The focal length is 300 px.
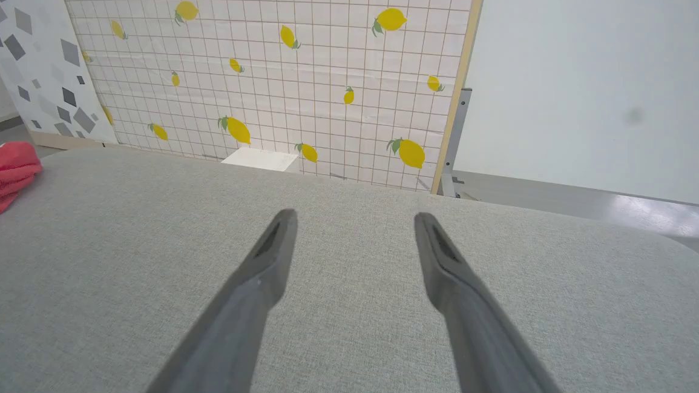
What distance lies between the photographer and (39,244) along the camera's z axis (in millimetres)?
305

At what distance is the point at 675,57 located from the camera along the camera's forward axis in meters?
0.777

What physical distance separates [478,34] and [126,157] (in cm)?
93.5

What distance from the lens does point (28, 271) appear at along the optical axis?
27.5cm

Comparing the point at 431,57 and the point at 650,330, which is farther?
the point at 431,57

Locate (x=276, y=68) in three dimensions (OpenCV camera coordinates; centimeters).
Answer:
(-21.3, -37.8, 86.7)

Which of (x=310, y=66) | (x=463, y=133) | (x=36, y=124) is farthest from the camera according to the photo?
(x=36, y=124)

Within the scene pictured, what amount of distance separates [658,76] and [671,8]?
17.7 cm

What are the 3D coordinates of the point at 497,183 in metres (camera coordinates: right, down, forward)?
(0.540, -0.047, 1.097)

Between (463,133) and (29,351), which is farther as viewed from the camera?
(463,133)

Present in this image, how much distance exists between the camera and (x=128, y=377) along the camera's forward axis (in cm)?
20.5

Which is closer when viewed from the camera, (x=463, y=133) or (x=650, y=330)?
(x=650, y=330)

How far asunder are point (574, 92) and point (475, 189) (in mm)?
415

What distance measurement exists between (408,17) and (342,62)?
0.202 metres

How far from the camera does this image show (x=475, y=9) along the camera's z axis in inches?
27.27

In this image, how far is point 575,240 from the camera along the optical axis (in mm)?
364

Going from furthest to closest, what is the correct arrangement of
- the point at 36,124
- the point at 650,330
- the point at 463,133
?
1. the point at 36,124
2. the point at 463,133
3. the point at 650,330

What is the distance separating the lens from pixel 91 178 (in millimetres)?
428

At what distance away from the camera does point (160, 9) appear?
0.847 meters

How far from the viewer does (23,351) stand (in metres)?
0.214

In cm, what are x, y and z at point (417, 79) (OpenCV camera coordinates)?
(18.3, -31.4, 80.0)

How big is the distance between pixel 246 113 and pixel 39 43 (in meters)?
0.838

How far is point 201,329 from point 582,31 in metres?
1.108
